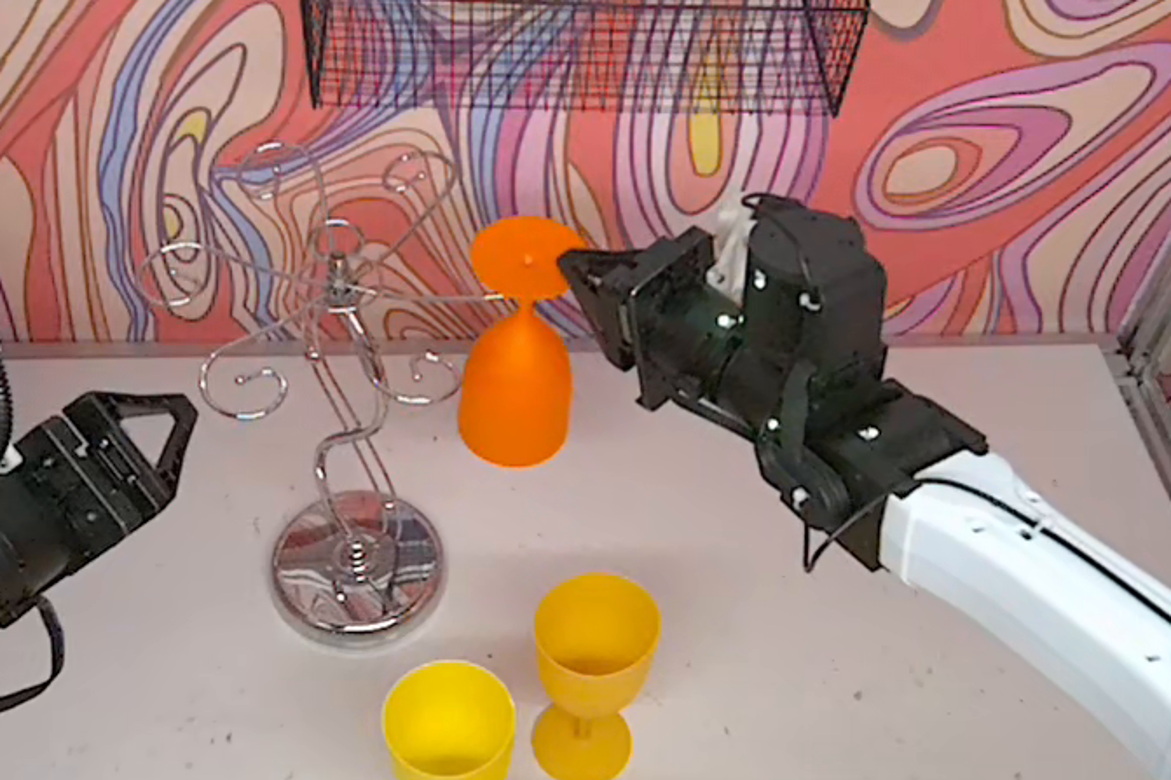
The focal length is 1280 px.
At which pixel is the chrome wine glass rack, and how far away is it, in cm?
(353, 567), 105.0 cm
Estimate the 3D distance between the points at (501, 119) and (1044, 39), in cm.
45.3
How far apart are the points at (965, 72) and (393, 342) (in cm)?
57.3
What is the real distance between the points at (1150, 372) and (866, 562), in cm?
82.6
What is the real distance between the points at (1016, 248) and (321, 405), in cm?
69.8
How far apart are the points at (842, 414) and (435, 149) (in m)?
0.574
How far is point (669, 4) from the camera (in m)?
1.027
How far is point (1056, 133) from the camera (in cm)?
111.8
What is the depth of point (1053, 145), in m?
1.130
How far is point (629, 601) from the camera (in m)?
0.858
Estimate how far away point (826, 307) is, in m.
0.613
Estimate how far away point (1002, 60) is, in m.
1.051
